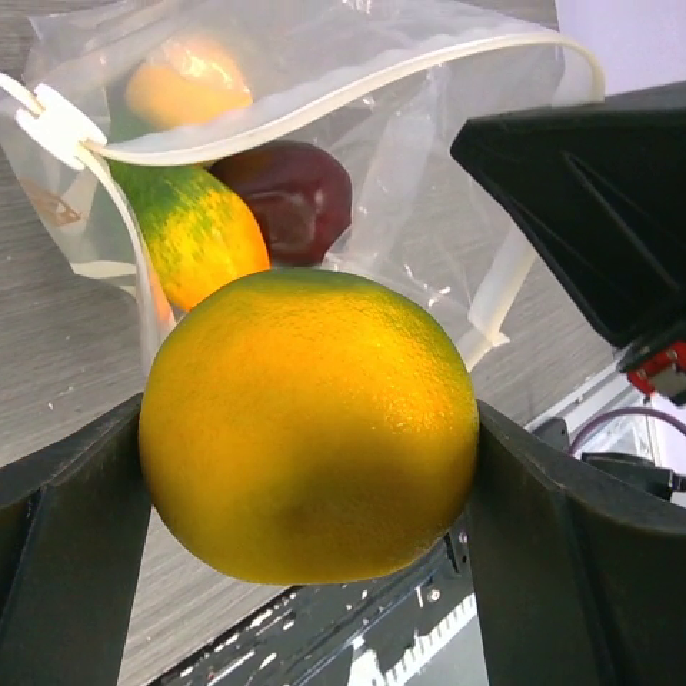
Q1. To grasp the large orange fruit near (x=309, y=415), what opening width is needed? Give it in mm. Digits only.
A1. 69

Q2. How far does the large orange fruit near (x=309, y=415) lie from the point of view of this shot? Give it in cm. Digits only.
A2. 10.4

